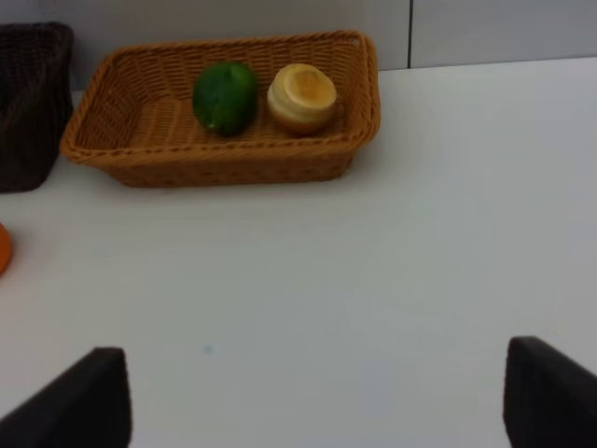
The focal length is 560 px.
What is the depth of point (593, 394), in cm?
9.1
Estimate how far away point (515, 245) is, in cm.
47.0
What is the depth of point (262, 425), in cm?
38.8
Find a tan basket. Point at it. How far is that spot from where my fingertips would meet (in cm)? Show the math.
Where the fingertips would meet: pixel (318, 372), depth: about 12.0 cm
Tan basket: pixel (223, 160), depth: about 49.2 cm
Ahead = object depth - fingertip depth = 49.2 - 12.0 = 37.2 cm
Right of the fingertips: about -6.9 cm
Down from the fingertips: about -9.0 cm
Total distance = sqrt(ahead^2 + right^2 + down^2) = sqrt(37.2^2 + (-6.9)^2 + (-9.0)^2) = 38.9 cm
